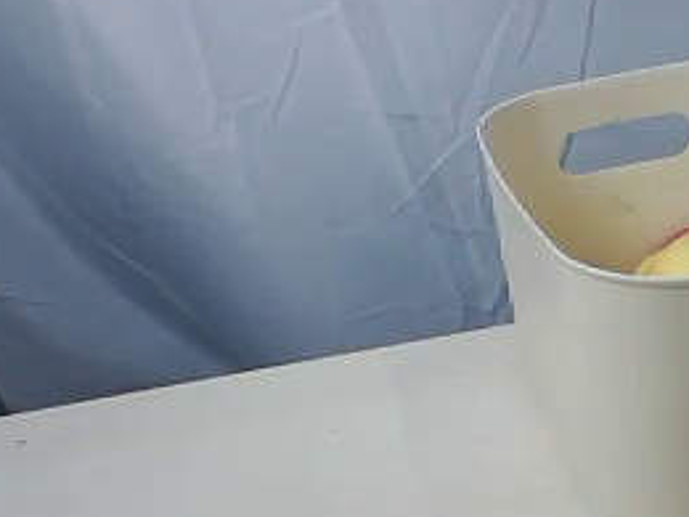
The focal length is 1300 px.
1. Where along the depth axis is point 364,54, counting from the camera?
86.0 centimetres
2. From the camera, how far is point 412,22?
84.6 centimetres
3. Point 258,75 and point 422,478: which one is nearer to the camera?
point 422,478
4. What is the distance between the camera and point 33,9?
88.7 centimetres
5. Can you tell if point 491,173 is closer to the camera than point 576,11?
yes
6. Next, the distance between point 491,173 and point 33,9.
40.7 centimetres
